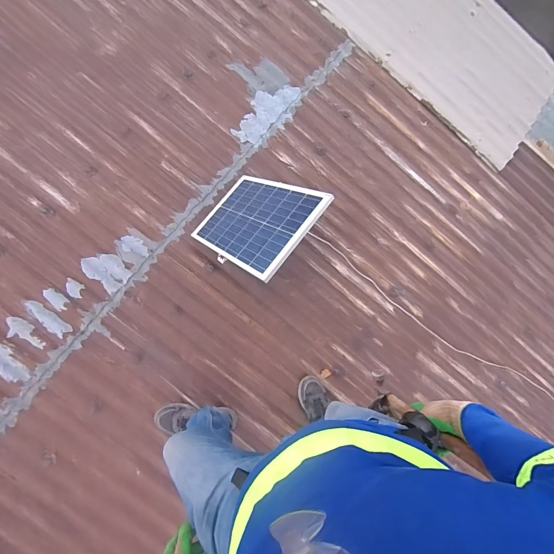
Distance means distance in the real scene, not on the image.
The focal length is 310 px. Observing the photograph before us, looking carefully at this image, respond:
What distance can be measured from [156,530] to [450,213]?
1.927 meters

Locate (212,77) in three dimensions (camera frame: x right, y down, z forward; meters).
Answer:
(-0.304, -0.940, 1.433)

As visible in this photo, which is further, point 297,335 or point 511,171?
point 511,171

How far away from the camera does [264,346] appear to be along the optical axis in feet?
4.489

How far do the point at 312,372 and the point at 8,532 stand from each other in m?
1.272

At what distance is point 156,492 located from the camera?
1.243 metres

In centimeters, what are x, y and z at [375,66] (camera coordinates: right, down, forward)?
(51.6, -110.0, 158.3)

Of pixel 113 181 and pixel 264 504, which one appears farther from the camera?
pixel 113 181

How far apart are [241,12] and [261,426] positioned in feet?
6.361

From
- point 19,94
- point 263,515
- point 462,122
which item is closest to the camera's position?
point 263,515

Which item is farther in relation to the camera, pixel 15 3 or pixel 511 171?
pixel 511 171

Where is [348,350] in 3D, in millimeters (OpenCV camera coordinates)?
(328, 333, 1429)

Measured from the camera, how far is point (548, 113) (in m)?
1.780

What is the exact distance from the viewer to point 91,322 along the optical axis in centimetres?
126.2

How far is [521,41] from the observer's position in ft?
5.951

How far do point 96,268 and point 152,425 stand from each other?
0.679 metres

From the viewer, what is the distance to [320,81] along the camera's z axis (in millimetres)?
1520

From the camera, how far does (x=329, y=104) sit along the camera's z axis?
152.6 centimetres

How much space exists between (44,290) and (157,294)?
423 millimetres

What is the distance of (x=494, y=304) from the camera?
1600 mm

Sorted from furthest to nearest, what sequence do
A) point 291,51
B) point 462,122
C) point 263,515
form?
point 462,122 → point 291,51 → point 263,515

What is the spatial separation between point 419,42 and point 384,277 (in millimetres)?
1297

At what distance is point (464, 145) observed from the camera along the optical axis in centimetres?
165.0
